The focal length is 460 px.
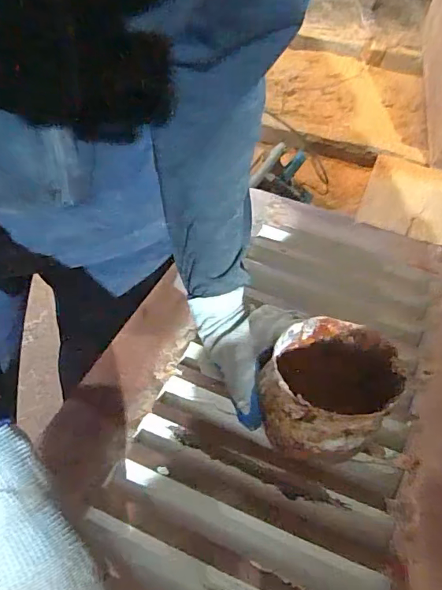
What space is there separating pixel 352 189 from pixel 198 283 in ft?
5.59

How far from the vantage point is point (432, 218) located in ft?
5.70

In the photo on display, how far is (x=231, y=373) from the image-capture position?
0.37m

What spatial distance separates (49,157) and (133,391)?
0.20m

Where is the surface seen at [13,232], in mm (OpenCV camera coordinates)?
(-186, -56, 413)

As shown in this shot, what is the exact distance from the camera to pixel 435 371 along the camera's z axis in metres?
0.44

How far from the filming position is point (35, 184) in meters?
0.37

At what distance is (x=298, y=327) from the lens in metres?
0.34

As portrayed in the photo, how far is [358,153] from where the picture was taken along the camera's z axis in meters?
2.10

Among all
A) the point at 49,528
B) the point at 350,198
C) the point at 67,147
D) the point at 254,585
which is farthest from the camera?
the point at 350,198

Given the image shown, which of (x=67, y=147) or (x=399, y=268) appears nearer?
(x=67, y=147)

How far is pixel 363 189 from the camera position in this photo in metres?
1.92

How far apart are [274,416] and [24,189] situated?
265mm

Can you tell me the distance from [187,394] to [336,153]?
6.407 ft

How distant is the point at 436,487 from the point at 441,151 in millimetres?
1782

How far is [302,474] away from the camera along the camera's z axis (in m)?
0.36

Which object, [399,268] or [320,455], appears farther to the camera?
[399,268]

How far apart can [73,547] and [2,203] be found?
28.1cm

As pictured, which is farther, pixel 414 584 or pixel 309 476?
pixel 309 476

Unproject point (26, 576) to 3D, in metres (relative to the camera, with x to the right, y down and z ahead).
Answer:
(-0.084, 0.121, 0.194)

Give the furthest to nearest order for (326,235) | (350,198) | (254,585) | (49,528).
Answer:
(350,198), (326,235), (254,585), (49,528)

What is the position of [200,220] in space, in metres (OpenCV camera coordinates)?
(-0.017, -0.059, 0.372)

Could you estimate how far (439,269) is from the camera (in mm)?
549
